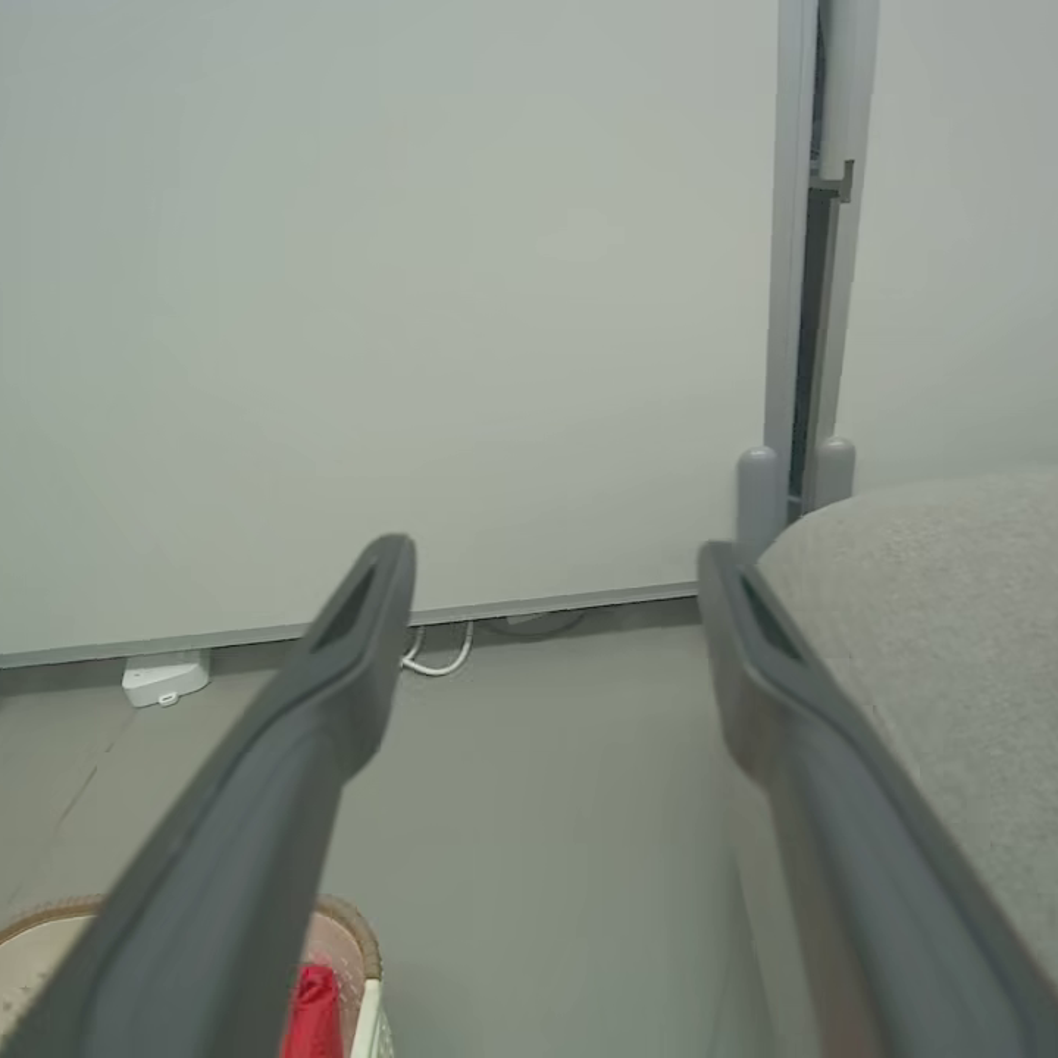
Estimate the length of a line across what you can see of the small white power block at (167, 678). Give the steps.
True size ≈ 10.0 cm
Edges: (122, 684), (209, 673)
Size in pixels = √((209 - 122)² + (684 - 673)²) = 88 px
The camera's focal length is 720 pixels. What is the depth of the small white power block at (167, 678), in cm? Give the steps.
Depth = focal length × true size / size in pixels = 720 × 10.0 / 88 = 81.8 cm
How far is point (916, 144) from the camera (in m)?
0.581
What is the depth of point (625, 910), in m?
0.588
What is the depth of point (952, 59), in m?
0.547
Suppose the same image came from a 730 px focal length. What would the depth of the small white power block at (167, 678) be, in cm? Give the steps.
Depth = focal length × true size / size in pixels = 730 × 10.0 / 88 = 83.0 cm
